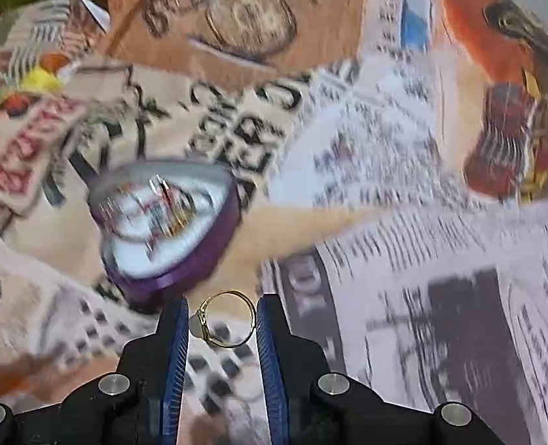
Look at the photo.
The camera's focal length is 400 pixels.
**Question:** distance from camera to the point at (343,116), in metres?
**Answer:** ~0.353 metres

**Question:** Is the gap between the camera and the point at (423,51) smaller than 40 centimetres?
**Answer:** no

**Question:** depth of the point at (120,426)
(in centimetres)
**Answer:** ~6.7 centimetres

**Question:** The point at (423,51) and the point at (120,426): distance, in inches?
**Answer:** ~22.9 inches

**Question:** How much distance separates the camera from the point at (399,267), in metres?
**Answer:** ~0.216 metres

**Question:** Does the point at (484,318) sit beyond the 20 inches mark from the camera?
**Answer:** no

